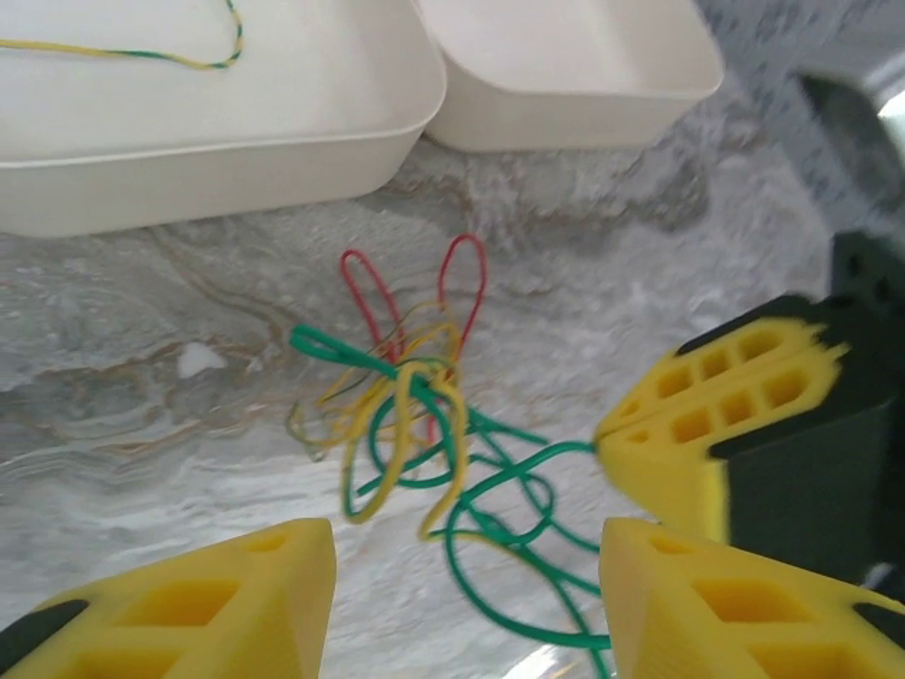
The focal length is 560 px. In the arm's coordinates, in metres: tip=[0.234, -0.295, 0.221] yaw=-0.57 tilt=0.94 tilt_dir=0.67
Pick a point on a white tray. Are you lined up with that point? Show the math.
White tray: pixel (115, 142)
Spot straight below the gripper: (294, 575)
Gap right in the image ≈ -0.123 m
Gap up in the image ≈ 0.214 m
Image right, in the arm's axes = (cos(yaw), sin(yaw)) = (cos(-0.57), sin(-0.57)) = (0.842, -0.540)
Image up, in the arm's axes = (-sin(yaw), cos(yaw)) = (0.540, 0.842)
Move = gap right × image right + gap up × image up = -0.123 × (0.842, -0.540) + 0.214 × (0.540, 0.842) = (0.012, 0.247) m
New position = tip + move = (0.234, -0.295) + (0.012, 0.247) = (0.246, -0.048) m
Length of the move = √(0.012² + 0.247²) = 0.247 m
Lined up (within 0.02 m)? 0.247 ≥ 0.02, so no
